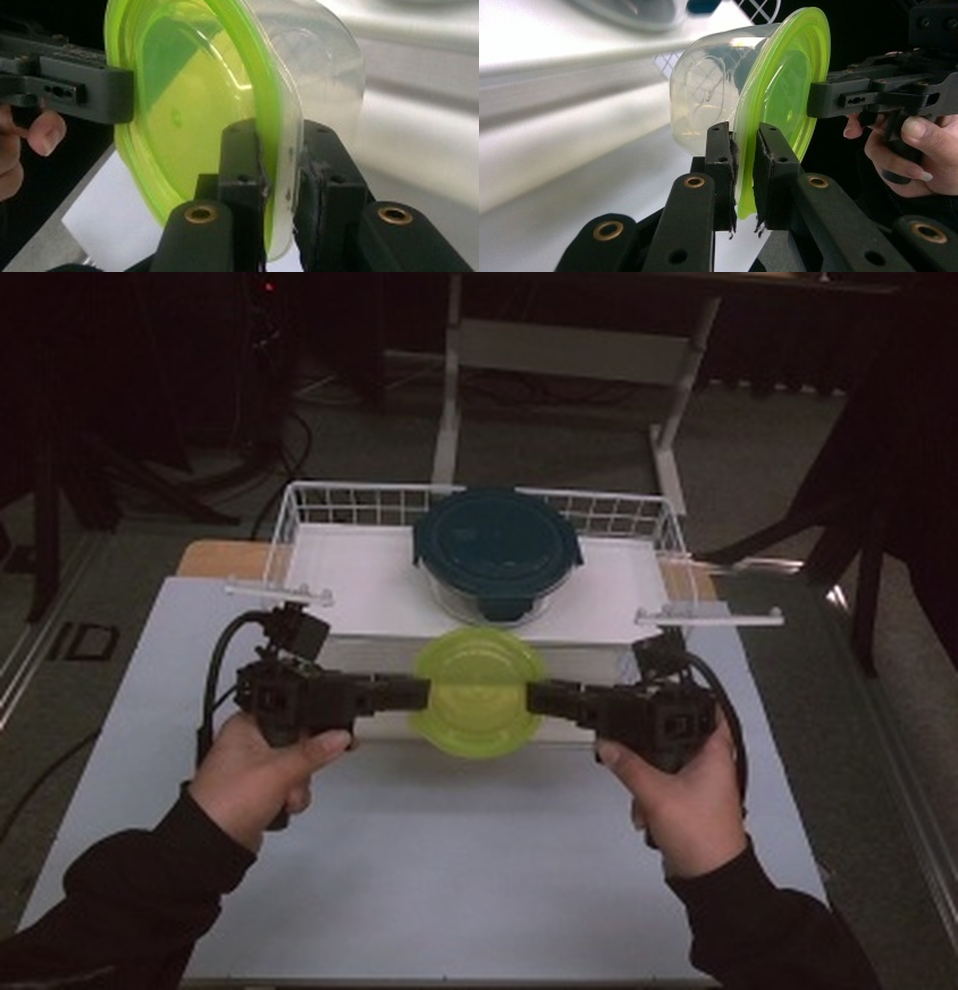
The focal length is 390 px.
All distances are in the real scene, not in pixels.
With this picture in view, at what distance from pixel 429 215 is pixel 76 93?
28.8cm

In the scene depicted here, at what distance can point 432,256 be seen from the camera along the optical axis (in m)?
0.060

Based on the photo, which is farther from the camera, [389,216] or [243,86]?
[243,86]

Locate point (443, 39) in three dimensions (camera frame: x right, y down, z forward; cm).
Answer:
(9.0, -4.2, 17.2)

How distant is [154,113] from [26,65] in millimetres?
56

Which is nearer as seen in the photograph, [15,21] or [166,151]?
[166,151]

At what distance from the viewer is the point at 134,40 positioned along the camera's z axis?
165 millimetres

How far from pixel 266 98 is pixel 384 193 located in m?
0.286

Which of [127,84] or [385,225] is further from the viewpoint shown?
[127,84]

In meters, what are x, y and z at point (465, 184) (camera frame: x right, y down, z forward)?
(0.178, 0.038, 0.309)

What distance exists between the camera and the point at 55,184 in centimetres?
143.4

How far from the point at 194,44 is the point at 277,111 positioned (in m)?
0.048

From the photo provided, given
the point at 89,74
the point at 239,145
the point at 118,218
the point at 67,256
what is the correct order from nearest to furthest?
the point at 239,145
the point at 89,74
the point at 118,218
the point at 67,256

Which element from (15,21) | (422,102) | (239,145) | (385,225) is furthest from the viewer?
(422,102)

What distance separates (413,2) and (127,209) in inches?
16.74

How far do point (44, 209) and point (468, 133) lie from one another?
1425 mm

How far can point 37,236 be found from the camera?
1.646 m

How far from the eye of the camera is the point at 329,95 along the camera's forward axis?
0.155m

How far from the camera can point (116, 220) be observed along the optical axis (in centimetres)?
50.8

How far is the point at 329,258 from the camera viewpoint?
0.257 feet

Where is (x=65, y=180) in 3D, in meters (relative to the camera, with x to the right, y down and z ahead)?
(-0.655, 0.167, 1.470)

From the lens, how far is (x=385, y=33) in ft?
0.627

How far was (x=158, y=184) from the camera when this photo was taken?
0.576ft
